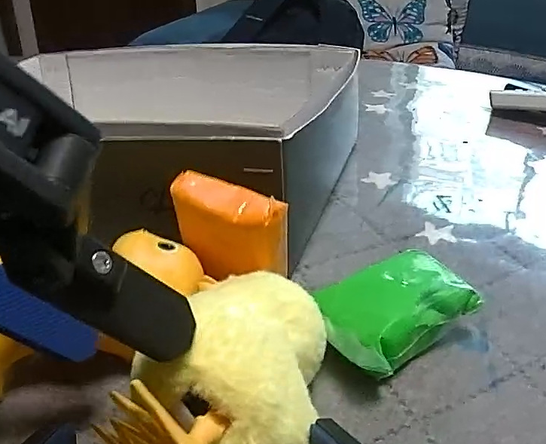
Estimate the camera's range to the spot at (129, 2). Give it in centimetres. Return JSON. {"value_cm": 240.6}
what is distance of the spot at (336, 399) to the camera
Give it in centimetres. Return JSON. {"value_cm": 20.4}
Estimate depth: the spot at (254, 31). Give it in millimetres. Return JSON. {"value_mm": 1432}
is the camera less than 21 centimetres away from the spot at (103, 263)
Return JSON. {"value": true}
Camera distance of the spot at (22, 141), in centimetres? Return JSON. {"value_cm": 7.9}
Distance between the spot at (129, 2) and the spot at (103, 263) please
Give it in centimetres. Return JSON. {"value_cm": 258.8}
